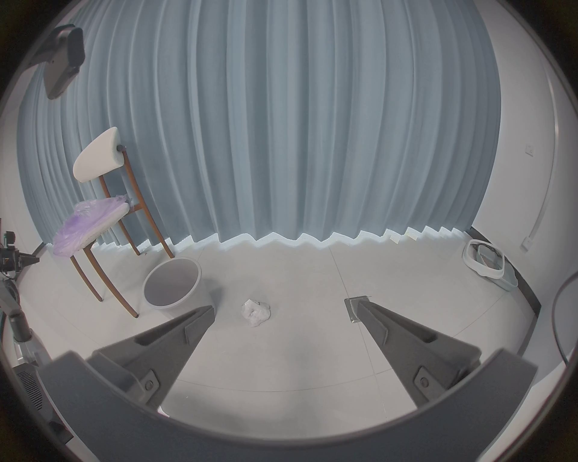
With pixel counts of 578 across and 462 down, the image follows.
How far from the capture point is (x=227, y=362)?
41.6 cm

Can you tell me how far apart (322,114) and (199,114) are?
0.534 meters

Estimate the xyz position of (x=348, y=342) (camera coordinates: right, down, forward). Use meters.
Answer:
(0.216, 0.403, 0.475)

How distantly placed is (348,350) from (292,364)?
0.201m

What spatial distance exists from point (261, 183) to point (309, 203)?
0.277 meters

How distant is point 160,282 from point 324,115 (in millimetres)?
962

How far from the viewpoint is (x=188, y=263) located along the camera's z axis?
522 mm

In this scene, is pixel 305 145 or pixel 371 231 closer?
pixel 305 145

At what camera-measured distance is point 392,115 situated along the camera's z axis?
0.548m

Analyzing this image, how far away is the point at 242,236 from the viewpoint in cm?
100.8

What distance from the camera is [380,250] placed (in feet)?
2.881

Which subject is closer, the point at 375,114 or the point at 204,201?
the point at 375,114

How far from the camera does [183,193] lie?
722mm

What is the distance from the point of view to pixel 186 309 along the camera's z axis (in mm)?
400

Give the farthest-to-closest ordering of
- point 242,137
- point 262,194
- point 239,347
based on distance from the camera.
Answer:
1. point 262,194
2. point 242,137
3. point 239,347

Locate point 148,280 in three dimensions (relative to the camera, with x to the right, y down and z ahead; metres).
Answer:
(-0.497, 0.172, 0.422)

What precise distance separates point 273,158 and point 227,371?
89.5 cm

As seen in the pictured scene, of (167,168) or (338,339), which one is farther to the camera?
(167,168)

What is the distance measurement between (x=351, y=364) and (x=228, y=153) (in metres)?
1.015

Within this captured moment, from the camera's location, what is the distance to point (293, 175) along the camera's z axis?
0.712 metres

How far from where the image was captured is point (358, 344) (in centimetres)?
46.2

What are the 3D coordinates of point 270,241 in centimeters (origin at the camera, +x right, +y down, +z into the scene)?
(-11.4, 5.9, 97.0)

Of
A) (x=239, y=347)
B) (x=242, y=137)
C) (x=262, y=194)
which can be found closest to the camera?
(x=239, y=347)
